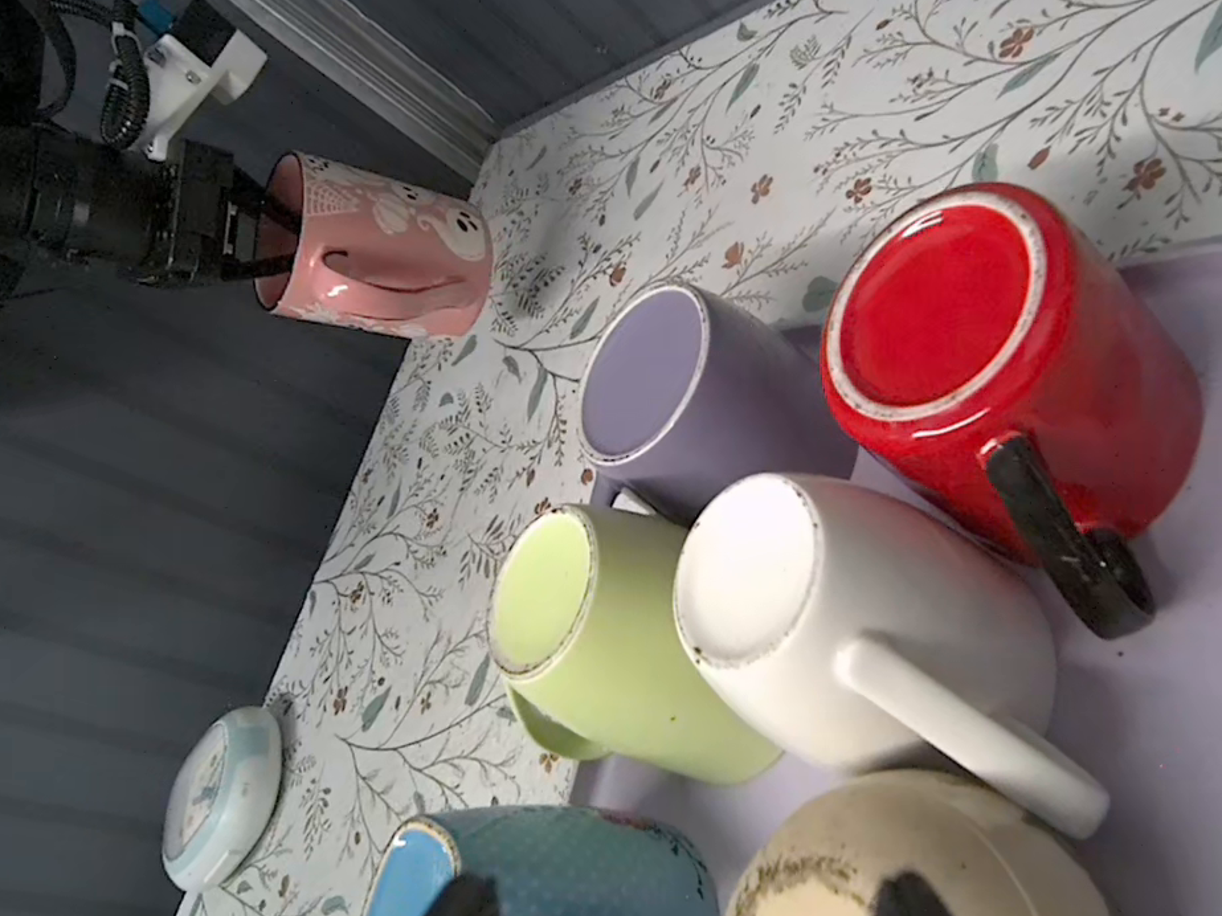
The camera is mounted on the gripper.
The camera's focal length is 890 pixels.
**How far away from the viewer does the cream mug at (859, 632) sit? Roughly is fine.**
22 centimeters

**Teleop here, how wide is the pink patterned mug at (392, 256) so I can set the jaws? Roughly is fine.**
8 centimeters

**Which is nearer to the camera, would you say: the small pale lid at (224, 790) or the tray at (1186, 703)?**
The tray

